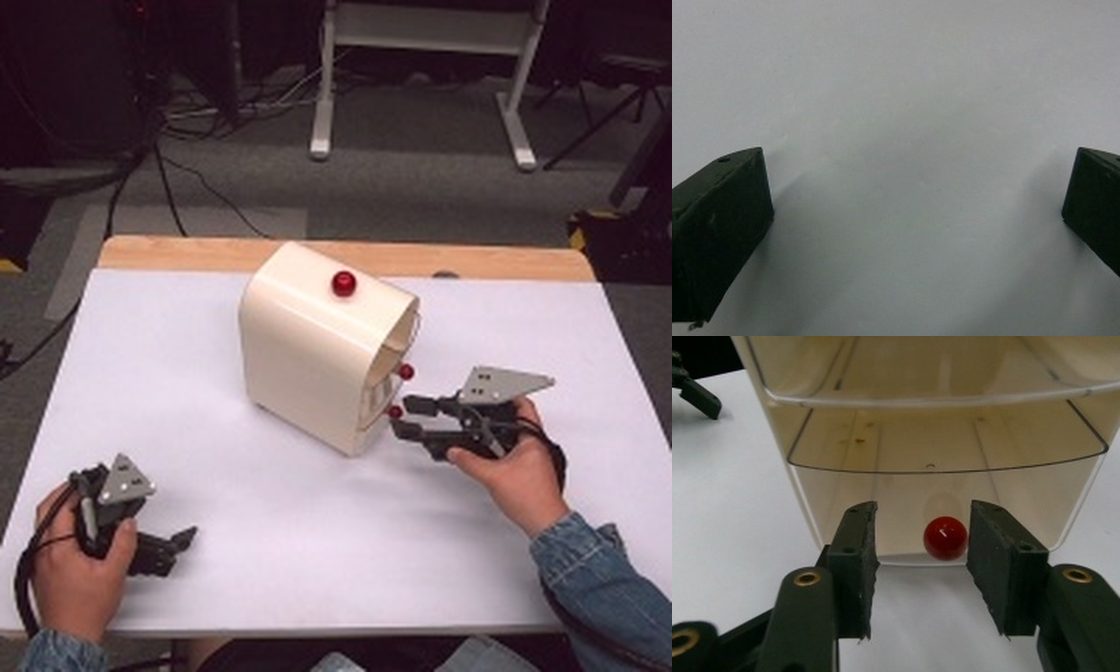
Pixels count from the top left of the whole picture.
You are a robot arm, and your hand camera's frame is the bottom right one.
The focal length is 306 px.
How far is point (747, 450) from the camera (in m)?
0.276
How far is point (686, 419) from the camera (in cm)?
32.3
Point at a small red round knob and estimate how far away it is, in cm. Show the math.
Position in the image: (947, 539)
Endpoints: (924, 539), (966, 539)
Size in the image = 966 - 924 = 42 px
True size ~ 1.5 cm
Depth = focal length * true size / size in the image = 306 * 1.5 / 42 = 10.9 cm
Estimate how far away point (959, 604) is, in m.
0.162
